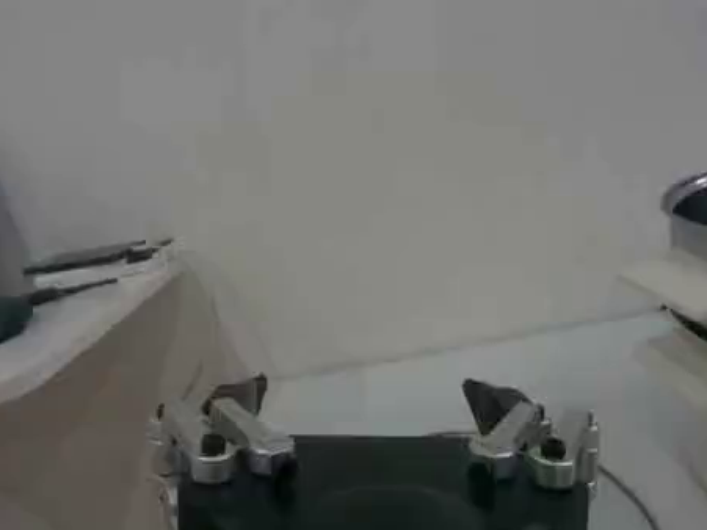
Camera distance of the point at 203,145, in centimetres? The point at 203,145 sits about 67.2 centimetres away.
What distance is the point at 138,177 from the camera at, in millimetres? That's 690 millimetres.
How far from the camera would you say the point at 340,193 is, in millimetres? Depth: 674 millimetres.
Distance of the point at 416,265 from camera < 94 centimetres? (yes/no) yes
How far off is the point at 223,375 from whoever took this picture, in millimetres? It's 757 millimetres away.
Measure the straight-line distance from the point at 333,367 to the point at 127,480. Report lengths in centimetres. The distance is about 39.3 centimetres.
